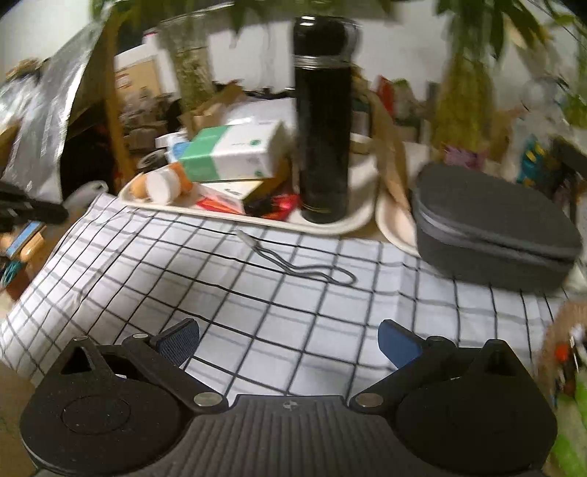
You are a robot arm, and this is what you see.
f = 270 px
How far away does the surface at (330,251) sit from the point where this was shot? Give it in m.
0.303
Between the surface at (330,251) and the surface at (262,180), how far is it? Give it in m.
0.131
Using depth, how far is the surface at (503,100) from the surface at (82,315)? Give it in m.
1.108
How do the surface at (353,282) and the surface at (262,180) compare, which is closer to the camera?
surface at (353,282)
